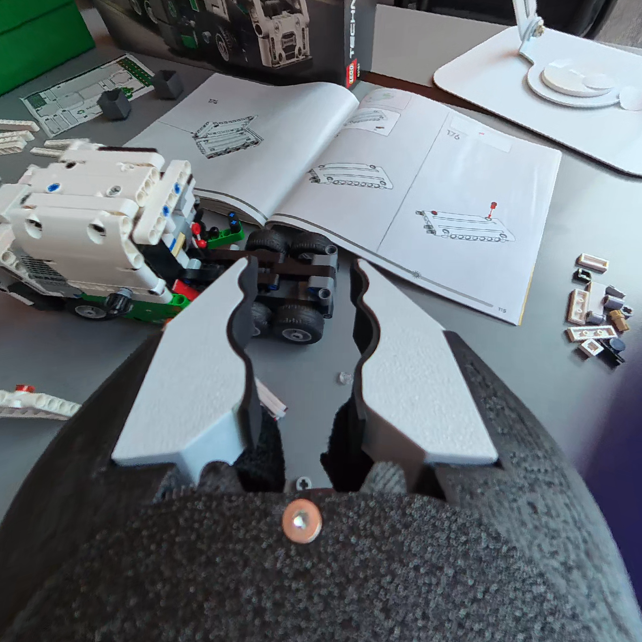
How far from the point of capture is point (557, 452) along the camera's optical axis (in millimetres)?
67

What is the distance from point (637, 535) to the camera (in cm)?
16.2

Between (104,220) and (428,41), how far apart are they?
1.423 ft

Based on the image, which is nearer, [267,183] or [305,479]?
[305,479]

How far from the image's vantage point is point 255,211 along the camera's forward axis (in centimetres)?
24.4

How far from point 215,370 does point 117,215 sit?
10.3 cm

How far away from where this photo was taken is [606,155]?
263 mm

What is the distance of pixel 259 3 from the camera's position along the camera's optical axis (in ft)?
0.921

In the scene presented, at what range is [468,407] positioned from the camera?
0.245 ft

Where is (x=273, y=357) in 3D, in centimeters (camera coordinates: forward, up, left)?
(20.7, -2.1, 3.1)

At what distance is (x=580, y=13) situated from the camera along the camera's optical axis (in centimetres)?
84.1

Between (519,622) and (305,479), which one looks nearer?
(519,622)

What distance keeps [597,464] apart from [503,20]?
1.300 metres

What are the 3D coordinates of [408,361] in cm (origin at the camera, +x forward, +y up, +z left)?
(8.5, -1.0, -2.2)

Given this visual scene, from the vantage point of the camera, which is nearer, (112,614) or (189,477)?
(112,614)

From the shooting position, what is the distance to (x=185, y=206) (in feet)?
0.591

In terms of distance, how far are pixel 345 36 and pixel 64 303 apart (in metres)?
0.321

